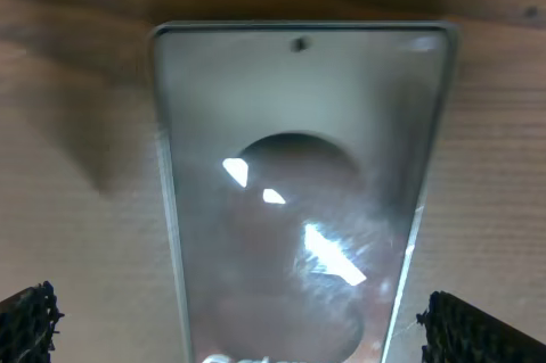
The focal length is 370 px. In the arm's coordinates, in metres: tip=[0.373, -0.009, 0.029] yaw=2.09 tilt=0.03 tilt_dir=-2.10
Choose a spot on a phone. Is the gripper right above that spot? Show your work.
Phone: pixel (299, 102)
Where the gripper would land: (246, 246)
Gap right in the image ≈ 0.014 m
Gap up in the image ≈ 0.048 m
Image right, in the arm's axes = (cos(yaw), sin(yaw)) = (cos(2.09), sin(2.09)) = (-0.496, 0.868)
Image up, in the arm's axes = (-sin(yaw), cos(yaw)) = (-0.868, -0.496)
Move = gap right × image right + gap up × image up = 0.014 × (-0.496, 0.868) + 0.048 × (-0.868, -0.496) = (-0.049, -0.012) m
New position = tip + move = (0.373, -0.009) + (-0.049, -0.012) = (0.324, -0.021) m
Distance to move = √((-0.049)² + (-0.012)²) = 0.050 m
Lined up (within 0.02 m)? 0.050 ≥ 0.02, so no
